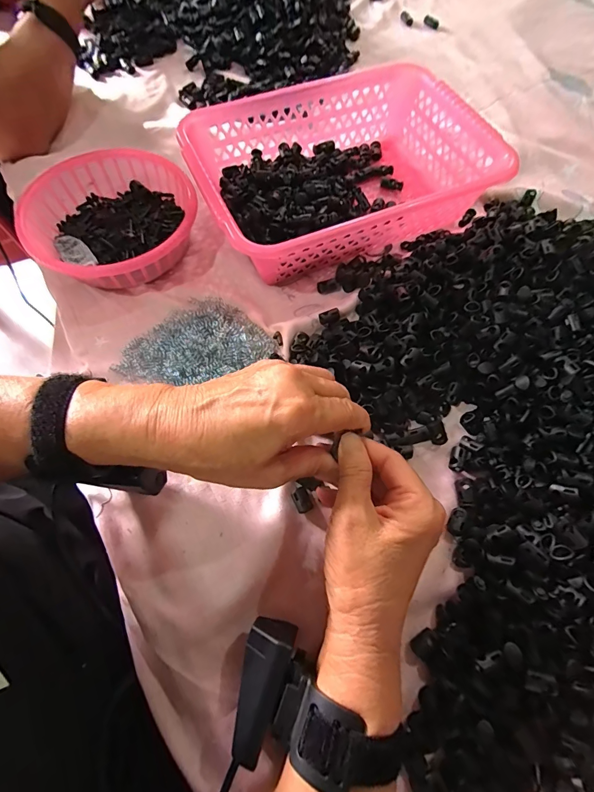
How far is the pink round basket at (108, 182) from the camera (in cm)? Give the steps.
Endpoints: (14, 216), (196, 216)
Physical size ≈ 19.3 cm
Size in pixels = 196 - 14 = 182 px
Focal length ≈ 360 px
Distance from the camera = focal length · physical size / size in pixels = 360 · 19.3 / 182 = 38.2 cm
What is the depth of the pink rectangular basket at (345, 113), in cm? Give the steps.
Endpoints: (208, 208), (484, 119)
Physical size ≈ 32.1 cm
Size in pixels = √((484 - 208)² + (208 - 119)²) = 290 px
Distance from the camera = focal length · physical size / size in pixels = 360 · 32.1 / 290 = 39.8 cm
